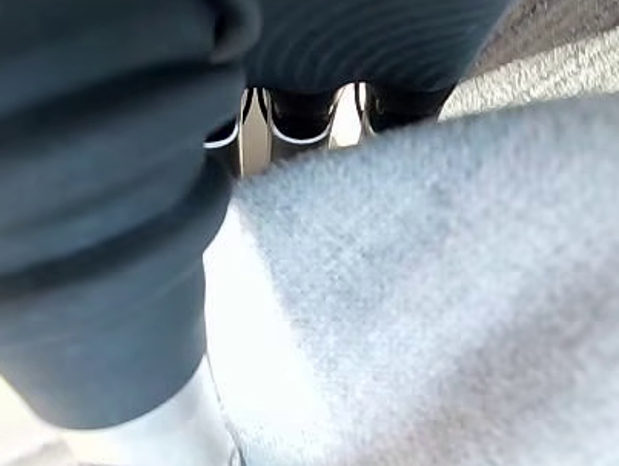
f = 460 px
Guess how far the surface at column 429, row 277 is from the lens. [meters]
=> 0.116 meters
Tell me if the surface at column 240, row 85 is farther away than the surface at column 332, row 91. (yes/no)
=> no
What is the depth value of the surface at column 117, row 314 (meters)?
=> 0.061 meters
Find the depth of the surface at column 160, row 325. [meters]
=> 0.068 meters
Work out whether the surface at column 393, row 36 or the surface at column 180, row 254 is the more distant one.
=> the surface at column 393, row 36
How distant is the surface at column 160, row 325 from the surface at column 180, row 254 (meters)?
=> 0.013 meters
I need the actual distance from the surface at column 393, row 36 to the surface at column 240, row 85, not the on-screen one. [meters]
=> 0.033 meters
